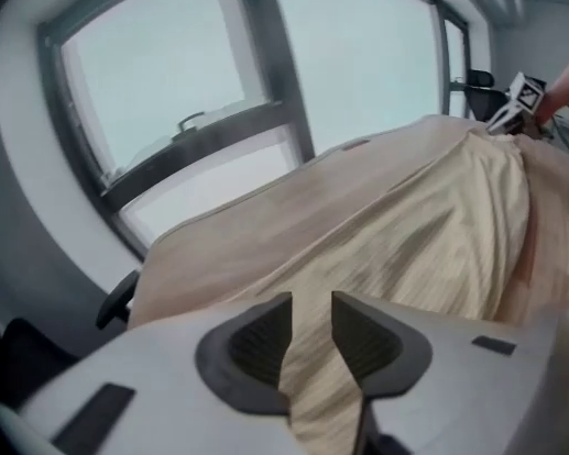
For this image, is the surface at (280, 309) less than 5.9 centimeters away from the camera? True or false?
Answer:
False
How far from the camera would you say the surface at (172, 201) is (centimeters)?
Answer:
About 69.9 centimeters from the camera.
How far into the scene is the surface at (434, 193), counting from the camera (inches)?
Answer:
7.9 inches or so.
